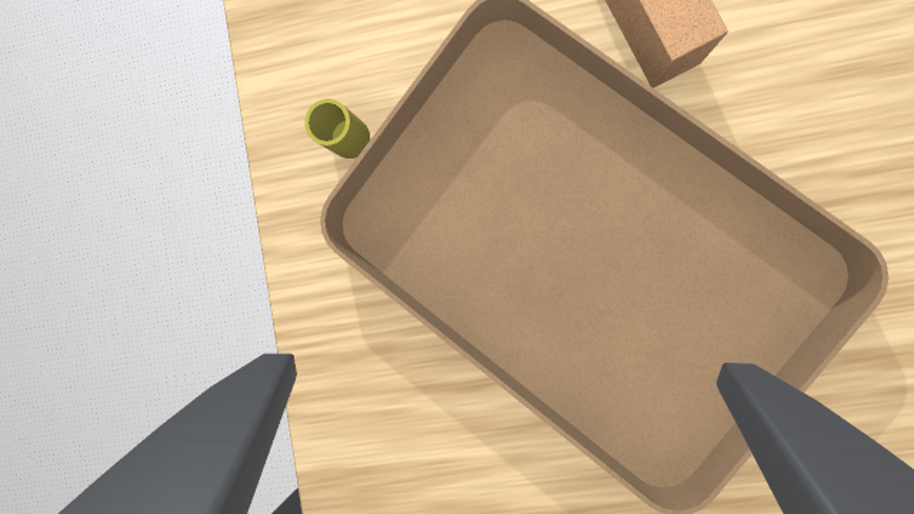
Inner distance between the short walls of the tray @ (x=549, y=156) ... 338 millimeters
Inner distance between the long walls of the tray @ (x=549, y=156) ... 224 millimeters
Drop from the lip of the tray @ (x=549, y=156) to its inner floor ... 39 millimeters
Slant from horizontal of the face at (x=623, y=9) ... 90 degrees
